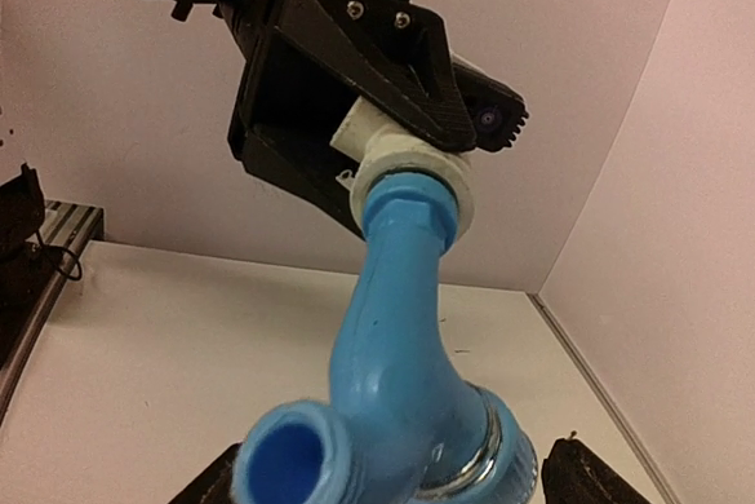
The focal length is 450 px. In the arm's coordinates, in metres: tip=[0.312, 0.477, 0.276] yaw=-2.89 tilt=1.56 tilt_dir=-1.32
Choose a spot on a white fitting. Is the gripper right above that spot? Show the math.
White fitting: at (368, 135)
Going straight down, the gripper lands at: (413, 467)
Offset right in the image ≈ -0.031 m
Offset up in the image ≈ 0.081 m
Image right, in the arm's axes = (cos(yaw), sin(yaw)) = (cos(-2.89), sin(-2.89)) = (-0.969, -0.249)
Image up, in the arm's axes = (-sin(yaw), cos(yaw)) = (0.249, -0.969)
Move = offset right × image right + offset up × image up = -0.031 × (-0.969, -0.249) + 0.081 × (0.249, -0.969) = (0.050, -0.071) m
Target = tip + move = (0.312, 0.477) + (0.050, -0.071) = (0.362, 0.406) m
Length of the move = √(0.050² + (-0.071)²) = 0.087 m
Lined up (within 0.02 m)? 0.087 ≥ 0.02, so no
